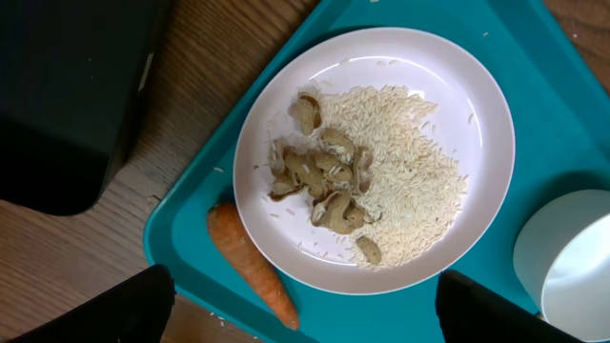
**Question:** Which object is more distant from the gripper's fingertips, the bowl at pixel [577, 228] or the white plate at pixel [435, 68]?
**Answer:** bowl

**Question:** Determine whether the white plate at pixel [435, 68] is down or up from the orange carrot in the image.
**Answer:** up

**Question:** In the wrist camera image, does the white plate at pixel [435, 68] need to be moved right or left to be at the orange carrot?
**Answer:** left

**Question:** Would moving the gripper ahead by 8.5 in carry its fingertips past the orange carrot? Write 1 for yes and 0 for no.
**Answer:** 1

